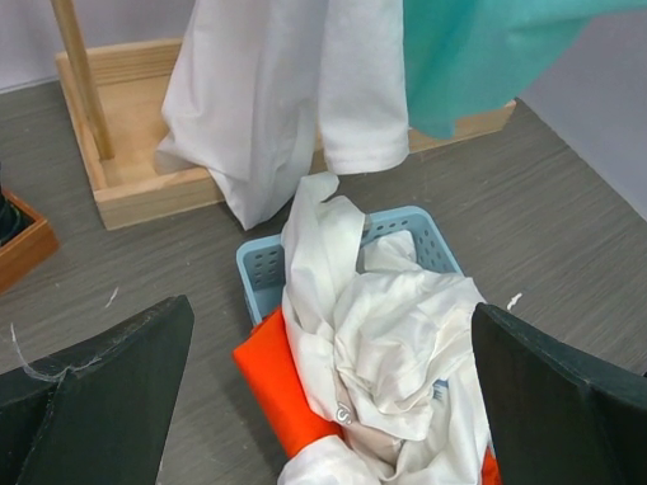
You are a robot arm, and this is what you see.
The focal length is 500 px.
Calculate the distance from the surface at x=500, y=390 to the surface at x=458, y=365. Measure in inches.
12.0

Is the surface at x=10, y=53 less than 50 inches from the camera? (Y/N)
Y

What is the depth value of the surface at x=385, y=305? Measure in inches.
16.5

closer to camera: the surface at x=182, y=211 or the surface at x=352, y=166?
surface at x=352, y=166

Can you measure the surface at x=385, y=305 to the surface at x=10, y=53? Measure in inches.
22.0

